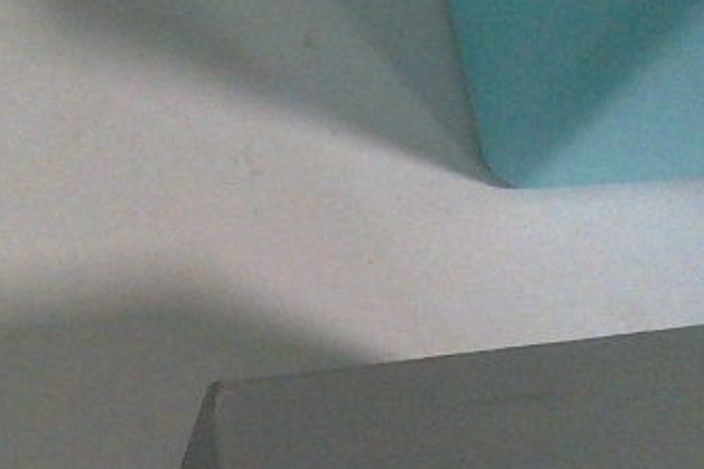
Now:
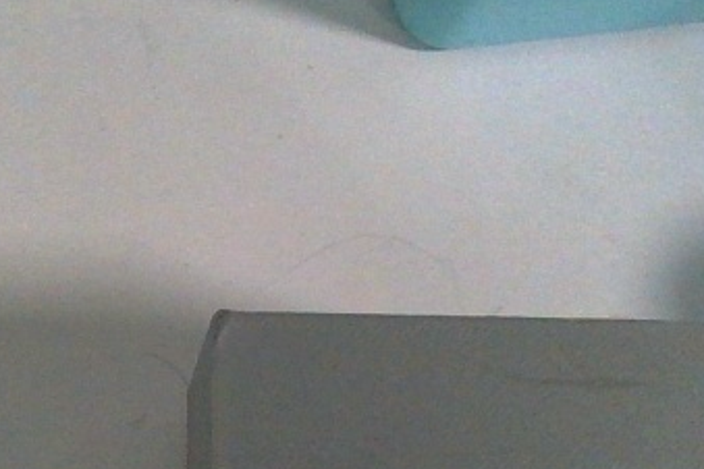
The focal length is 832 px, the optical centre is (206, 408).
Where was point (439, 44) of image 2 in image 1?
[519, 183]
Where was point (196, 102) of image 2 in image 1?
[294, 224]
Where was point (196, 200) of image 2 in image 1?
[291, 314]
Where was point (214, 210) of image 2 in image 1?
[308, 325]
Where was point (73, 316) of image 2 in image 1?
[173, 417]
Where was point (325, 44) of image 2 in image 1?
[413, 176]
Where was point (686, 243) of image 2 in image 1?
out of view
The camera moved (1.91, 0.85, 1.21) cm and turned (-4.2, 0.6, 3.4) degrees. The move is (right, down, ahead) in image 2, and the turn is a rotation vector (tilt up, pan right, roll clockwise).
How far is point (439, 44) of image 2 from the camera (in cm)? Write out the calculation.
Same point in image 1: (519, 183)
Lens distortion: small
With the camera's turn undone = (519, 183) rotated by (4.2, -0.6, -3.4) degrees = (500, 99)
Parallax in x = 500 − 439 = 61 px
Pixels from centre = 500 − 206 = 294 px
Depth = (focal length × move right − pixels from centre × move ahead) / parallax = (832 × 1.91 − 294 × 1.21) / 61 = (1589.12 − 355.74) / 61 = 1233.38 / 61 = 20.2 cm
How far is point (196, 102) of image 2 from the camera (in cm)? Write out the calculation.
Same point in image 1: (294, 224)
Lens distortion: small
With the camera's turn undone = (294, 224) rotated by (4.2, -0.6, -3.4) degrees = (274, 154)
Parallax in x = 274 − 196 = 78 px
Pixels from centre = 274 − 206 = 68 px
Depth = (focal length × move right − pixels from centre × move ahead) / parallax = (832 × 1.91 − 68 × 1.21) / 78 = (1589.12 − 82.28) / 78 = 1506.84 / 78 = 19.3 cm
